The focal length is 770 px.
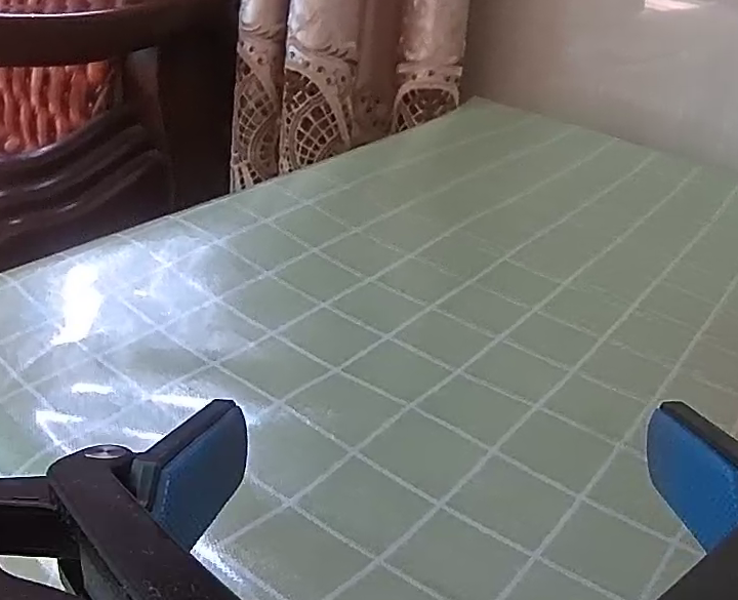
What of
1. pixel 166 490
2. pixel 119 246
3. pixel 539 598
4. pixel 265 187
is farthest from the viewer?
pixel 265 187

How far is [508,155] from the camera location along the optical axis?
0.545 meters

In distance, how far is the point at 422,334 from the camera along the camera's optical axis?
1.106 feet

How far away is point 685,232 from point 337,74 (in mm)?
341

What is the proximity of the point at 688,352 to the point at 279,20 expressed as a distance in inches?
18.50

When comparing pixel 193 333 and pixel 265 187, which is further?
pixel 265 187

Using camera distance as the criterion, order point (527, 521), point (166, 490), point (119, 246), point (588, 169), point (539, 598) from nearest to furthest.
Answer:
point (166, 490) → point (539, 598) → point (527, 521) → point (119, 246) → point (588, 169)

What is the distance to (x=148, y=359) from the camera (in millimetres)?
304

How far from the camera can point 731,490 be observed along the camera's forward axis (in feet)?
0.327

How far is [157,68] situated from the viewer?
716mm

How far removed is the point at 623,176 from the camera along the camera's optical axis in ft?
1.741

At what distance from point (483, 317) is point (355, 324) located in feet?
0.200

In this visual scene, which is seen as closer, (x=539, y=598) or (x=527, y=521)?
(x=539, y=598)

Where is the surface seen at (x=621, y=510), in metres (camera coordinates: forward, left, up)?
(0.251, -0.086, -0.075)

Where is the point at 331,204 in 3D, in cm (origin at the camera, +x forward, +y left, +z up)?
(44.4, 2.2, 5.5)

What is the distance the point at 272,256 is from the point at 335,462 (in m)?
0.148

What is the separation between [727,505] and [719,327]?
284mm

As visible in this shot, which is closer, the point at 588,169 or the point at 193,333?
the point at 193,333

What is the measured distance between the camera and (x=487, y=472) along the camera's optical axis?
10.45 inches

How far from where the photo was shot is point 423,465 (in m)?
0.266

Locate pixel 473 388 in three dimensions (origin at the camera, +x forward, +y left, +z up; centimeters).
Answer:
(30.6, -4.1, -3.6)

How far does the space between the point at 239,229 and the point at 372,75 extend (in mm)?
334

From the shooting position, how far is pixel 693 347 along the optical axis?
1.118 ft
